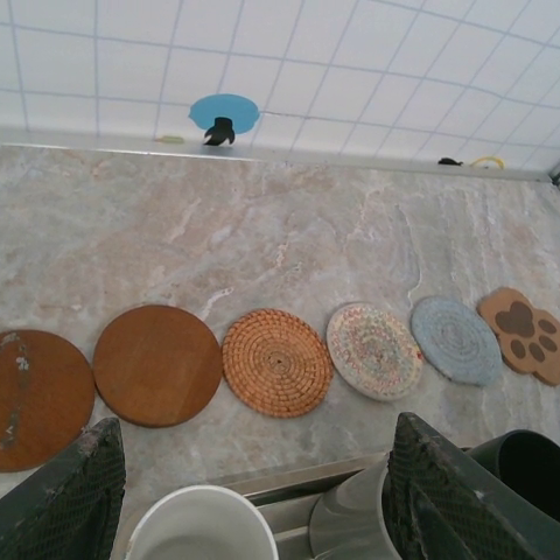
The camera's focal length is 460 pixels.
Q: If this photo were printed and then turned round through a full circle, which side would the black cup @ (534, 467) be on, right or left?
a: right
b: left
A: a
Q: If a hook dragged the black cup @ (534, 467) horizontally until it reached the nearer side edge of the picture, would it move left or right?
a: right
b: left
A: a
